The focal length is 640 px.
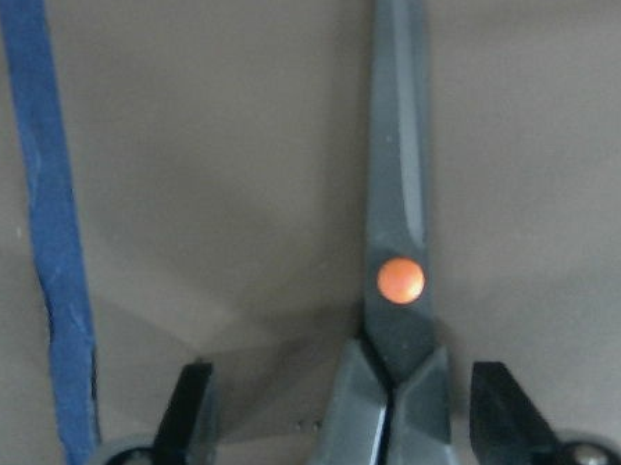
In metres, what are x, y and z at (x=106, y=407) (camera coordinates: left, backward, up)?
(0.048, -0.151, -0.041)

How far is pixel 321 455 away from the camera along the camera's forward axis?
14.7 centimetres

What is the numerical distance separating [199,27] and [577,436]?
0.386ft

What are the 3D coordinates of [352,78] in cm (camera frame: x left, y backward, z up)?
(-0.9, -14.5, 3.5)

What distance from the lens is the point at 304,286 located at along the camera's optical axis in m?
0.150

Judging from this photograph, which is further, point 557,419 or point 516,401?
point 557,419

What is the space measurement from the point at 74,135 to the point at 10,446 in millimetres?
75

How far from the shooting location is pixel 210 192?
14.6cm

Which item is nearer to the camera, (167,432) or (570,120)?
(167,432)

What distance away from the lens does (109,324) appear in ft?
0.487

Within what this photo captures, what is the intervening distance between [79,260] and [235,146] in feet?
0.145

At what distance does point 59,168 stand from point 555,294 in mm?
119

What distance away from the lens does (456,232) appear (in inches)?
5.92

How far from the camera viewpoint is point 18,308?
0.147 metres

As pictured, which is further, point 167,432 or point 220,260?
point 220,260

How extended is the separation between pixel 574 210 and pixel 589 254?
0.037 feet

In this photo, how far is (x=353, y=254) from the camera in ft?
0.492

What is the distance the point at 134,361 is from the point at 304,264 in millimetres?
46

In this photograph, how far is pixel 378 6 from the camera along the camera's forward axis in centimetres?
14.1

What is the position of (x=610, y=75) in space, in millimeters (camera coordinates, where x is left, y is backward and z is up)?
(-69, -149, 36)

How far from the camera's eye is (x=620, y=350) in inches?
6.17
